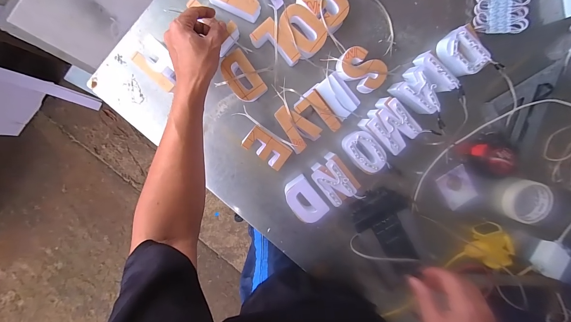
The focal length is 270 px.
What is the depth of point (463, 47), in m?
0.47
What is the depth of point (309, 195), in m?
0.50
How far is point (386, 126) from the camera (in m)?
0.48
